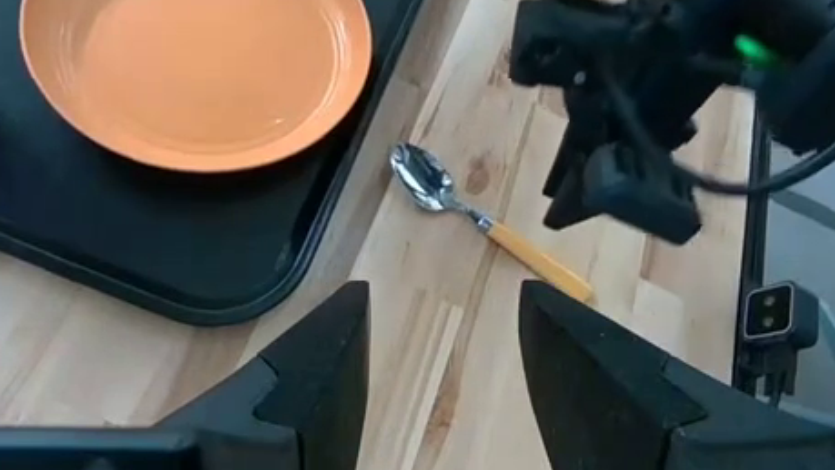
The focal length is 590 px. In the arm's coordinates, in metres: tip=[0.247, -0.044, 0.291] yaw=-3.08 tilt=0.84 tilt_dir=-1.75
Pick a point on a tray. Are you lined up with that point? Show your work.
Tray: pixel (195, 245)
Spot straight below the gripper: (293, 445)
Error right in the picture ≈ -0.079 m
Error up in the picture ≈ 0.128 m
Picture right, in the arm's axes = (cos(yaw), sin(yaw)) = (cos(-3.08), sin(-3.08)) = (-0.998, -0.062)
Picture up, in the arm's axes = (-sin(yaw), cos(yaw)) = (0.062, -0.998)
Move = error right × picture right + error up × picture up = -0.079 × (-0.998, -0.062) + 0.128 × (0.062, -0.998) = (0.087, -0.123) m
New position = tip + move = (0.247, -0.044) + (0.087, -0.123) = (0.334, -0.167) m
Length of the move = √(0.087² + (-0.123)²) = 0.151 m
Lined up (within 0.02 m)? 0.151 ≥ 0.02, so no
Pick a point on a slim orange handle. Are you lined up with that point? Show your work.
Slim orange handle: pixel (523, 248)
Spot straight below the gripper: (293, 445)
Error right in the picture ≈ 0.171 m
Error up in the picture ≈ 0.151 m
Picture right, in the arm's axes = (cos(yaw), sin(yaw)) = (cos(-3.08), sin(-3.08)) = (-0.998, -0.062)
Picture up, in the arm's axes = (-sin(yaw), cos(yaw)) = (0.062, -0.998)
Move = error right × picture right + error up × picture up = 0.171 × (-0.998, -0.062) + 0.151 × (0.062, -0.998) = (-0.161, -0.161) m
New position = tip + move = (0.247, -0.044) + (-0.161, -0.161) = (0.086, -0.205) m
Length of the move = √((-0.161)² + (-0.161)²) = 0.228 m
Lined up (within 0.02 m)? 0.228 ≥ 0.02, so no
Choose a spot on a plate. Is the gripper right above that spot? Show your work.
Plate: pixel (195, 26)
Spot straight below the gripper: (293, 445)
Error right in the picture ≈ -0.106 m
Error up in the picture ≈ 0.312 m
Picture right, in the arm's axes = (cos(yaw), sin(yaw)) = (cos(-3.08), sin(-3.08)) = (-0.998, -0.062)
Picture up, in the arm's axes = (-sin(yaw), cos(yaw)) = (0.062, -0.998)
Move = error right × picture right + error up × picture up = -0.106 × (-0.998, -0.062) + 0.312 × (0.062, -0.998) = (0.125, -0.305) m
New position = tip + move = (0.247, -0.044) + (0.125, -0.305) = (0.372, -0.349) m
Length of the move = √(0.125² + (-0.305)²) = 0.330 m
Lined up (within 0.02 m)? 0.330 ≥ 0.02, so no
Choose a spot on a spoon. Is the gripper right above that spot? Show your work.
Spoon: pixel (428, 183)
Spot straight below the gripper: (293, 445)
Error right in the picture ≈ 0.090 m
Error up in the picture ≈ 0.198 m
Picture right, in the arm's axes = (cos(yaw), sin(yaw)) = (cos(-3.08), sin(-3.08)) = (-0.998, -0.062)
Picture up, in the arm's axes = (-sin(yaw), cos(yaw)) = (0.062, -0.998)
Move = error right × picture right + error up × picture up = 0.090 × (-0.998, -0.062) + 0.198 × (0.062, -0.998) = (-0.078, -0.203) m
New position = tip + move = (0.247, -0.044) + (-0.078, -0.203) = (0.169, -0.247) m
Length of the move = √((-0.078)² + (-0.203)²) = 0.217 m
Lined up (within 0.02 m)? 0.217 ≥ 0.02, so no
